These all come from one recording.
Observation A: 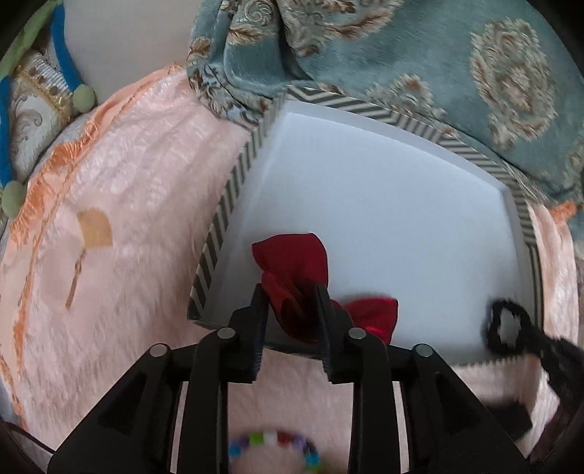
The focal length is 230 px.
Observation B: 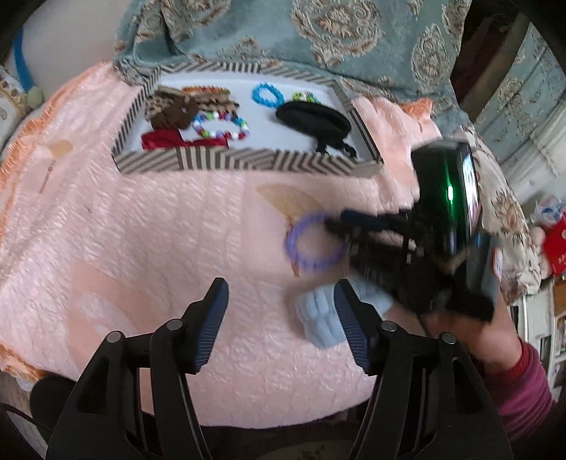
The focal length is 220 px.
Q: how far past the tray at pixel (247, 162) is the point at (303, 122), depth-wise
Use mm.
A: 47mm
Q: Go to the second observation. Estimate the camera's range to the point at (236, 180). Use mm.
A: 233mm
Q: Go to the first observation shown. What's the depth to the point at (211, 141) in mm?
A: 207mm
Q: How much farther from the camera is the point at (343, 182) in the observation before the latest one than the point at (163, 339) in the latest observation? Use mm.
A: 118mm
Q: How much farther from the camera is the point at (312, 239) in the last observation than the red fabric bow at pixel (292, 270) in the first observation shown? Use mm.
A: 91mm
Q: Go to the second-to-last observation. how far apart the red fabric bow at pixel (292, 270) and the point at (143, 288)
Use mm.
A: 98mm
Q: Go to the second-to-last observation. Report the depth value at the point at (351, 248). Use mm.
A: 159mm
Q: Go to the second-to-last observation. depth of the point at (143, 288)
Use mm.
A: 123mm
